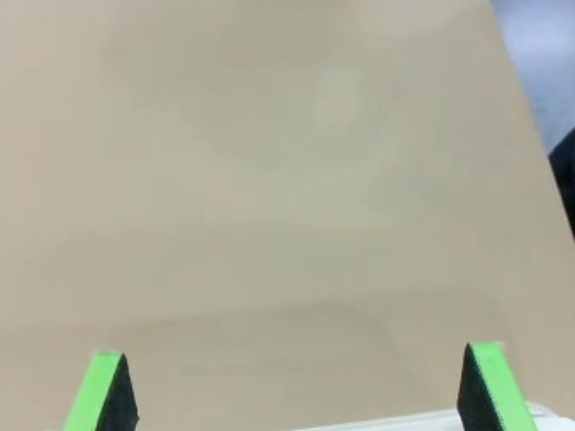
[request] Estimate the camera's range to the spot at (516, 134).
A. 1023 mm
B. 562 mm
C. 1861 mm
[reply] B. 562 mm
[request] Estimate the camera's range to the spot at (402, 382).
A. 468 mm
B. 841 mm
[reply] A. 468 mm
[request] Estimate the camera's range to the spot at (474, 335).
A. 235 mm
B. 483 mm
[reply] B. 483 mm
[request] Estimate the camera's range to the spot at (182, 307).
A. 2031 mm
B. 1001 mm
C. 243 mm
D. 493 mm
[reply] D. 493 mm
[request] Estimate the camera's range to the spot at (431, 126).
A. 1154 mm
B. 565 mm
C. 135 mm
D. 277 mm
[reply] B. 565 mm
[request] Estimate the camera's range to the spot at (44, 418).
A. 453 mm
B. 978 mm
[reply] A. 453 mm
